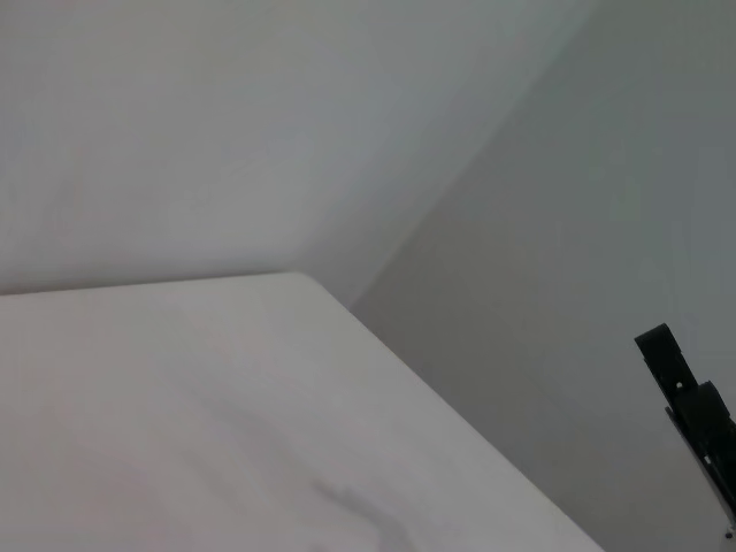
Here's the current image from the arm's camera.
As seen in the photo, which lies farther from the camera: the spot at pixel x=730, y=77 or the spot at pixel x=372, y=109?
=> the spot at pixel x=730, y=77
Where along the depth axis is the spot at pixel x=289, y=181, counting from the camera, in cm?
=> around 64.1cm
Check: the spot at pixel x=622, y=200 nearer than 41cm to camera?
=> no
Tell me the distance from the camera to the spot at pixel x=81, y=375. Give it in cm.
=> around 44.3cm
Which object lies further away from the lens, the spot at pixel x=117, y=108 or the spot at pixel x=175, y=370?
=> the spot at pixel x=175, y=370
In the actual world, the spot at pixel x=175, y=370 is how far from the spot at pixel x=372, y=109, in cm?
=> around 30.5cm
